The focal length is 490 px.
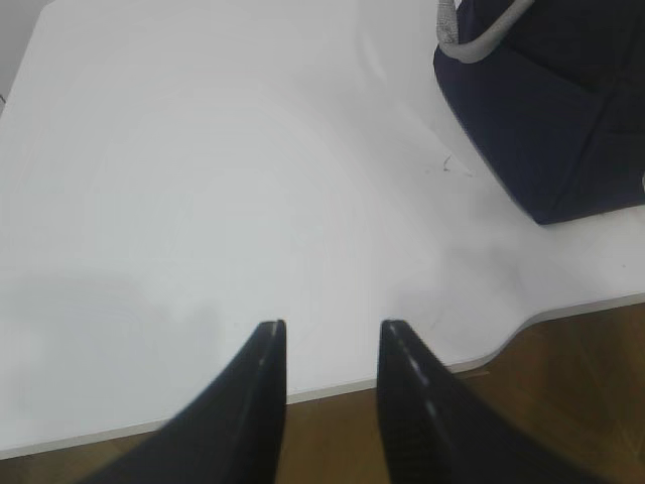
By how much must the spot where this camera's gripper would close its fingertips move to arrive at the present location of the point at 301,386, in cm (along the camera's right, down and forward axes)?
(-1.6, 6.9, 20.2)

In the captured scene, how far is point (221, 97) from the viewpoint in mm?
514

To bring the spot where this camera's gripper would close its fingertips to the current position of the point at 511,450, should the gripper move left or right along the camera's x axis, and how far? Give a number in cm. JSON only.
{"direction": "right", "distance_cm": 2.3}

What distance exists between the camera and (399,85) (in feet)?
1.647

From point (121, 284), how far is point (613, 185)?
368mm

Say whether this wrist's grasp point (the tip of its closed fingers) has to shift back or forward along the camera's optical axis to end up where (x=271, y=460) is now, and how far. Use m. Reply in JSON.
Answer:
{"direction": "back", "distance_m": 0.022}

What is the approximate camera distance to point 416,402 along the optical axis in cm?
8.2

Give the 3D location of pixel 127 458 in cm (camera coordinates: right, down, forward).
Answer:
(-2.6, 3.1, 6.6)

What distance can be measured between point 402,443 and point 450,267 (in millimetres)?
287

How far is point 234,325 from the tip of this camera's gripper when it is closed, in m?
0.244

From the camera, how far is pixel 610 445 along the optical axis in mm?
956

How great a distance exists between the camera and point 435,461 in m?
0.068

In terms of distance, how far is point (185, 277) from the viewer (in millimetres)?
379

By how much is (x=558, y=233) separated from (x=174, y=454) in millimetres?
371

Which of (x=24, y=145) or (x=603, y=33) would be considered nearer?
(x=603, y=33)

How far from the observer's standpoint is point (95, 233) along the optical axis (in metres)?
0.413

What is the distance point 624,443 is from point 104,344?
3.304ft

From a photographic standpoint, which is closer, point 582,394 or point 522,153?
point 522,153

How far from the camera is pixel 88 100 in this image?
1.727ft

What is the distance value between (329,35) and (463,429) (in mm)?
556

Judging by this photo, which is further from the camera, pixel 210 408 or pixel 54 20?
pixel 54 20

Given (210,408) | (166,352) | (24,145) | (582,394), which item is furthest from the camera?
(582,394)

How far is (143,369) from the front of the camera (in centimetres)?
33.6

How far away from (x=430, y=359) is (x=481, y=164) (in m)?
0.356

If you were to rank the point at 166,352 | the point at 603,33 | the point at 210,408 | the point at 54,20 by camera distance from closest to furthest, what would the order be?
the point at 210,408
the point at 603,33
the point at 166,352
the point at 54,20

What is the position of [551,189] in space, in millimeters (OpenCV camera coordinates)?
(164, -26, 357)

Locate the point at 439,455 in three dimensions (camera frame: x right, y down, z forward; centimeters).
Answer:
(1.6, 3.1, 6.7)
